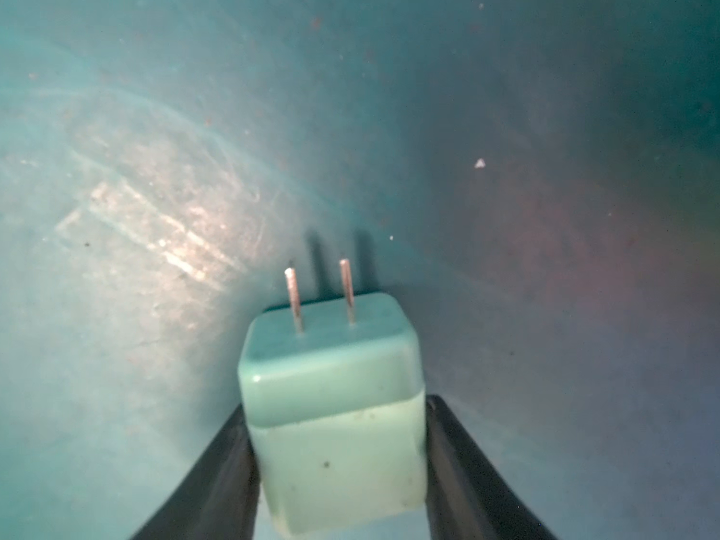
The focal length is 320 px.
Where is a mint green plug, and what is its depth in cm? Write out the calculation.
Pixel: (333, 381)
Opposite edges: (245, 413), (423, 384)
Span in the image = sqrt((423 - 245)**2 + (413 - 384)**2) = 180 px
True span ~ 4.2 cm
Distance = focal length * true span / span in the image = 320 * 4.2 / 180 = 7.5 cm
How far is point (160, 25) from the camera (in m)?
0.079
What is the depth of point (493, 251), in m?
0.099
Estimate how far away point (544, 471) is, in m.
0.117
